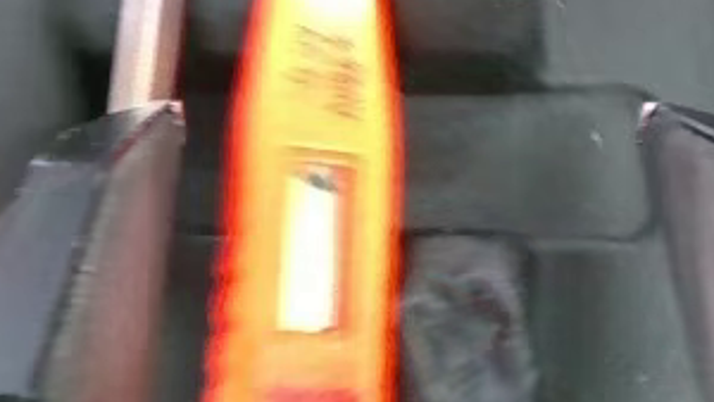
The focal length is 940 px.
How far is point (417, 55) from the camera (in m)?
0.11
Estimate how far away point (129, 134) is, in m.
0.10
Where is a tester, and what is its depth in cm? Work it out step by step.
Location: (310, 227)
Edge pixels: (226, 191), (400, 198)
Size in the image = √((400 − 226)² + (198 − 191)²) = 174 px
Physical size ≈ 1.8 cm
Distance = focal length × physical size ÷ size in the image = 940 × 1.8 ÷ 174 = 9.7 cm
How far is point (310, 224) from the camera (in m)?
0.10
